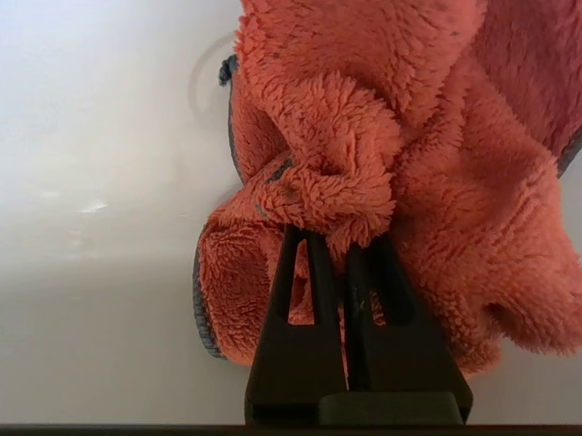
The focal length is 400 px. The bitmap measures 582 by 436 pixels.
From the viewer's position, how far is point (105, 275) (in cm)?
16.7

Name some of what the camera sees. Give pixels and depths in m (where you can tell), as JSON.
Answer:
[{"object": "pale sink basin", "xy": [58, 182], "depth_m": 0.157}, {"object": "orange-red towel", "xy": [439, 152]}]

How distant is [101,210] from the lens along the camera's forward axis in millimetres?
159

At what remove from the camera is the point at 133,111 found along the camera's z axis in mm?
149

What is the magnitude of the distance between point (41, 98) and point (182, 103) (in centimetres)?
5.3

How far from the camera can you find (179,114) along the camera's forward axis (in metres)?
0.149

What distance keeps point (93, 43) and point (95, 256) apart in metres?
0.082

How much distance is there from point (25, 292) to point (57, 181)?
5.1 centimetres

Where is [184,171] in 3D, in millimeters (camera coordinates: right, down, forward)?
(-41, -18, 153)

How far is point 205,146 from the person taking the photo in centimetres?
15.1

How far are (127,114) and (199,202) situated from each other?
42 mm

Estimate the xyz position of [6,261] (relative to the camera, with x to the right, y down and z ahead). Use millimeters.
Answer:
(-120, 19, 167)

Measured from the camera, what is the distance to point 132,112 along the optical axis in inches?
5.87

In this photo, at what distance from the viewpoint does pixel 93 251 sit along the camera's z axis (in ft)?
0.532

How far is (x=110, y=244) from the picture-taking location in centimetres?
16.1
